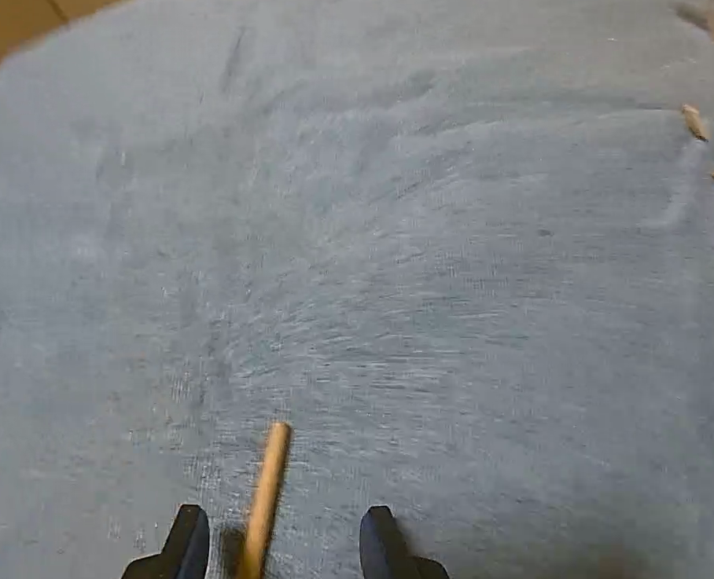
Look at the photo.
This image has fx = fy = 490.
nearest to cam (the spot at (545, 45)|the spot at (6, 141)): The spot at (545, 45)
nearest to cam (the spot at (603, 448)|the spot at (423, 34)): The spot at (603, 448)
nearest to cam (the spot at (439, 175)|the spot at (649, 469)): The spot at (649, 469)
distance from the spot at (439, 175) to the spot at (655, 370): 3.9 inches
